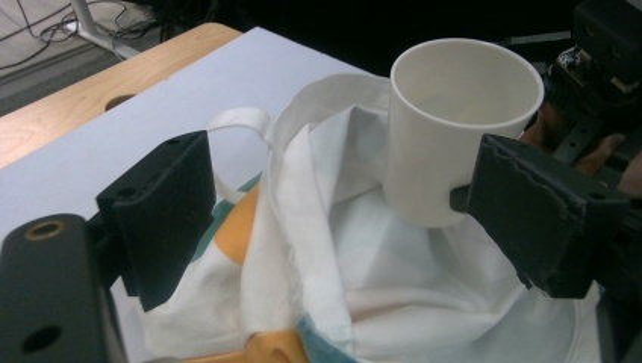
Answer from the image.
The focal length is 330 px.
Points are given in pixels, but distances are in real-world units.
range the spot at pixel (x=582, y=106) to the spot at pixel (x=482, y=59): 2 inches.
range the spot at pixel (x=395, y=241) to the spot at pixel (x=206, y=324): 7 inches.
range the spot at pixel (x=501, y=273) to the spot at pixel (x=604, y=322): 8 inches.
